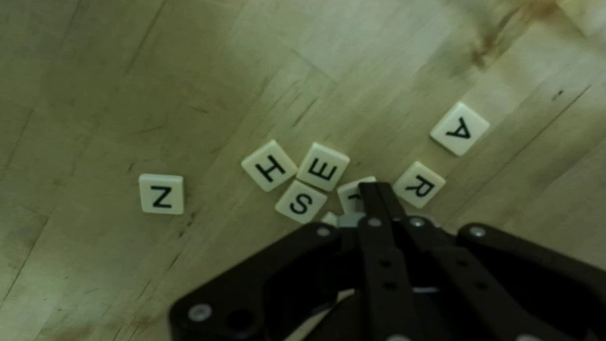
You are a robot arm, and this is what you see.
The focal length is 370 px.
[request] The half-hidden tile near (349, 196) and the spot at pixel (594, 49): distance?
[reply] Roughly 0.118 metres.
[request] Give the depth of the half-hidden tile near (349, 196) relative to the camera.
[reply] About 0.174 metres.
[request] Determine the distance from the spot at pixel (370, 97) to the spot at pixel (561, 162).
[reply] Looks like 0.101 metres.
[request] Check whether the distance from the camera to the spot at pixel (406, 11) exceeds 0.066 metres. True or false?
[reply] true
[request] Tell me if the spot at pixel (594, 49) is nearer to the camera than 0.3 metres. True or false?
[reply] true
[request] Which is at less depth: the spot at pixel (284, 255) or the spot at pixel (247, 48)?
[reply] The nearer one is the spot at pixel (284, 255).
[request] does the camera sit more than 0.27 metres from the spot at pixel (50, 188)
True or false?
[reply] false
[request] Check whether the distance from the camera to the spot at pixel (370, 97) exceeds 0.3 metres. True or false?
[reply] false
